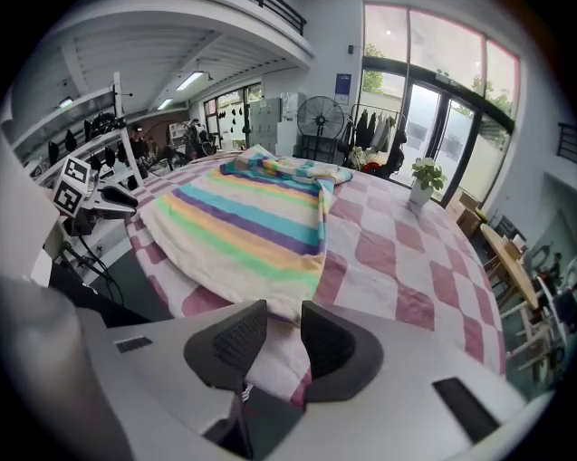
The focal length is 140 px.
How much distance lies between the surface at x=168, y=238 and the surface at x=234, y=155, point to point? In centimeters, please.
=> It comes to 64.8 cm.
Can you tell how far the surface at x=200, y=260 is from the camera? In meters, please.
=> It's 0.155 m away.
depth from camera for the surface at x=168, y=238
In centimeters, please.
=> Its depth is about 17.9 cm.
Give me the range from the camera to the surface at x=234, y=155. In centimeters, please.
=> Estimated at 66.1 cm.
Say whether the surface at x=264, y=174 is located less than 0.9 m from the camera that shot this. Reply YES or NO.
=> YES.
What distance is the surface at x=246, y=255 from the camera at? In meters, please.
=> About 0.167 m.
